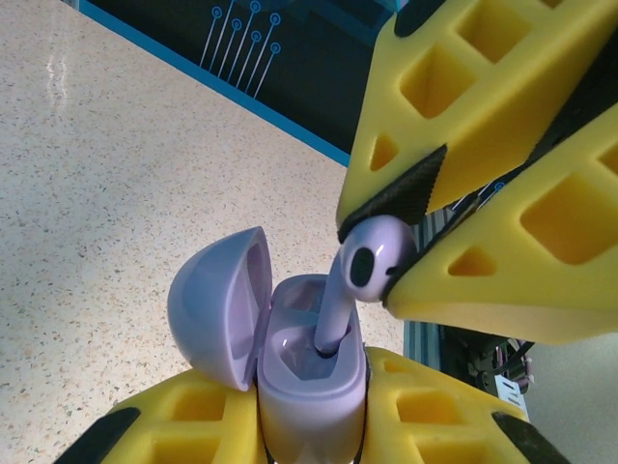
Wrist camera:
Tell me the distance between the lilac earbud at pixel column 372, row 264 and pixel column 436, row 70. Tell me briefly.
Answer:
Somewhere around 3.7 cm.
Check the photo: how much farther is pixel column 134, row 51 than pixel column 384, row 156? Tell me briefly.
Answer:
That's about 52.0 cm.
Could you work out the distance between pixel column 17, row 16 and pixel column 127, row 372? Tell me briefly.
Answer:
approx 52.9 cm
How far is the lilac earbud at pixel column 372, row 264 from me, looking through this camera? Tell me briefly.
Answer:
I'd say 6.1 cm.
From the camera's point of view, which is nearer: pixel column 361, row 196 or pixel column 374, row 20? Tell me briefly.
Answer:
Pixel column 361, row 196, it seems.
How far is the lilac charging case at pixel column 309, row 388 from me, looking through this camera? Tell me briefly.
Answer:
I'd estimate 6.3 cm.
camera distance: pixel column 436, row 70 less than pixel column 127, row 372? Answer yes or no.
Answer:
yes
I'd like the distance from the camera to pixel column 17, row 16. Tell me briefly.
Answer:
50.7 cm, roughly.
